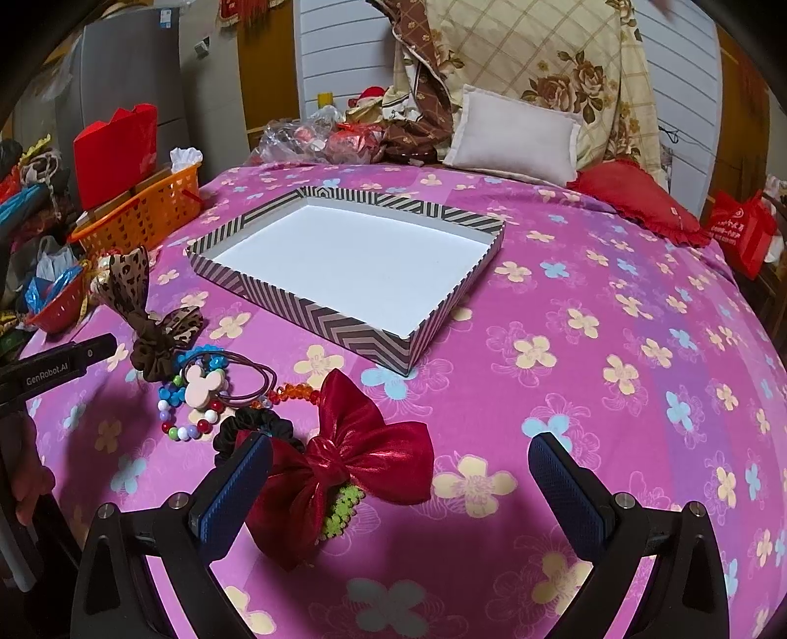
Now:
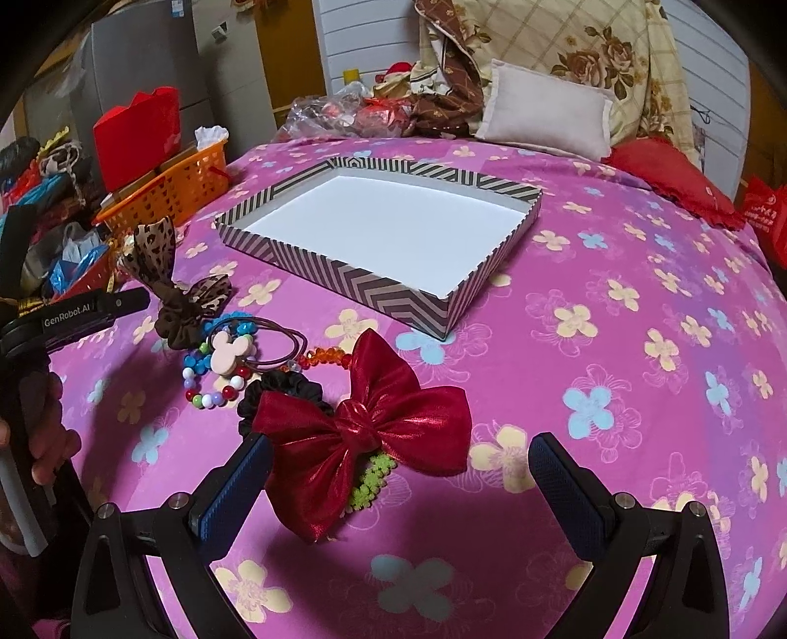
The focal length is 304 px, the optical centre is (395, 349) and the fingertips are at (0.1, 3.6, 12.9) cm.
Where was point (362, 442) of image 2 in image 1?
[332, 475]
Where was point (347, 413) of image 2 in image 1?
[317, 449]
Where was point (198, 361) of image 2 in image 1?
[172, 393]
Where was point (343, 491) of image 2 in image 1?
[317, 520]
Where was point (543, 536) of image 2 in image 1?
[507, 557]
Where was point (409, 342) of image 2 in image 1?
[374, 378]
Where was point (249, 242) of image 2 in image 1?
[220, 274]
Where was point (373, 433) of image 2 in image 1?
[341, 467]
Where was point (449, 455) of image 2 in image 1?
[414, 485]
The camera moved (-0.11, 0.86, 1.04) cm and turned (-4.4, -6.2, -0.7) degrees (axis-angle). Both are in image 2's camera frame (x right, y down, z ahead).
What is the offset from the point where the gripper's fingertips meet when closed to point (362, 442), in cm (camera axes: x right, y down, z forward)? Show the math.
Match in image 1: (332, 475)
Lens distortion: small
Corrected for the turn = (332, 475) rotated by (4.4, 6.2, 0.7) degrees = (366, 446)
Shift in x = 366 - 362 = 4 px, too small to triangulate
Estimated depth: about 13.2 cm
Right of the camera: about -1.5 cm
Down from the camera: about 4.2 cm
Offset = (right, down, depth) - fingertips = (-1.5, 4.2, 13.2) - (0.1, 3.6, 12.9) = (-1.6, 0.6, 0.3) cm
Would the fingertips close on that exact spot? yes
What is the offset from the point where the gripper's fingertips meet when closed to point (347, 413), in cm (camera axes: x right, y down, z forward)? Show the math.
Match in image 1: (317, 449)
Lens distortion: small
Corrected for the turn = (317, 449) rotated by (4.4, 6.2, 0.7) degrees = (352, 421)
Shift in y = 421 - 413 = 8 px, too small to triangulate
Estimated depth: about 13.6 cm
Right of the camera = (x - centre x) * depth / focal length = (347 - 395) * 13.6 / 304 = -2.1 cm
Down from the camera = (y - centre y) * depth / focal length = (413 - 349) * 13.6 / 304 = 2.9 cm
Offset = (right, down, depth) - fingertips = (-2.1, 2.9, 13.6) - (0.1, 3.6, 12.9) = (-2.2, -0.7, 0.7) cm
Would the fingertips close on that exact spot? maybe
